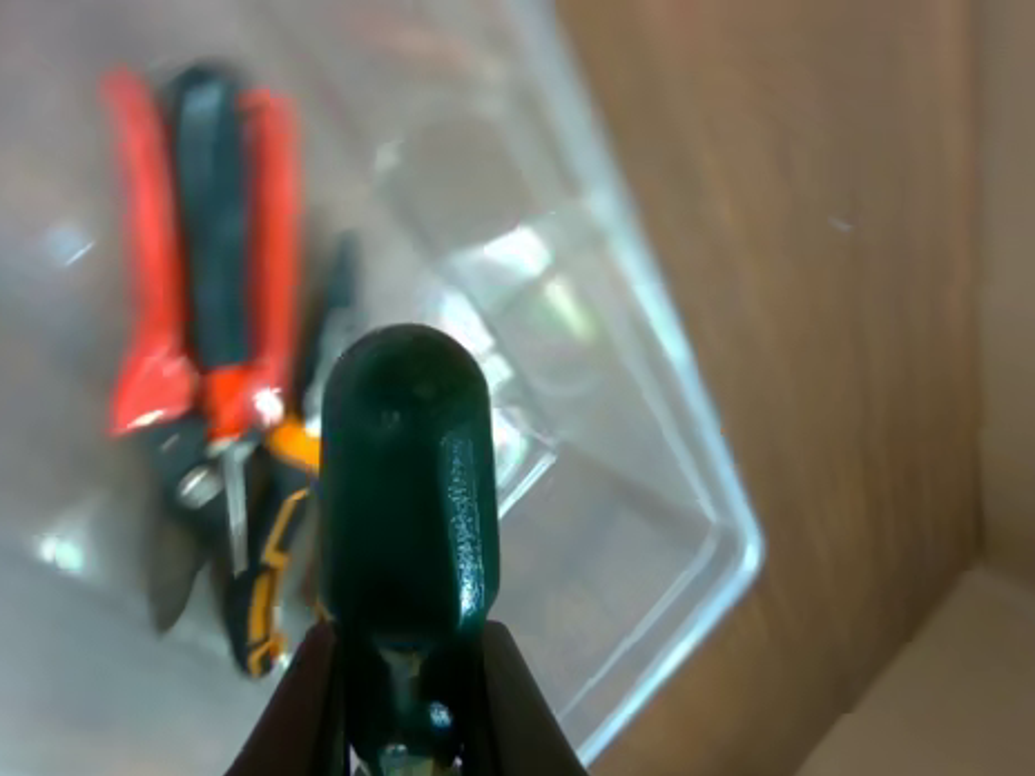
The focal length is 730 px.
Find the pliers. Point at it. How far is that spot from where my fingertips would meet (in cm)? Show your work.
Where the fingertips would meet: pixel (408, 659), depth ≈ 9.5 cm
Pliers: pixel (206, 148), depth ≈ 17.8 cm
Forward = object depth - fingertip depth = 17.8 - 9.5 = 8.3 cm
Right of the fingertips ≈ -5.1 cm
Down from the fingertips ≈ -9.7 cm
Total distance = √(forward² + right² + down²) = √(8.3² + (-5.1)² + (-9.7)²) = 13.7 cm
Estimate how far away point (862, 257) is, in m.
0.400
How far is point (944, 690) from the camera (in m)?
0.729
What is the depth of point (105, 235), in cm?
19.6
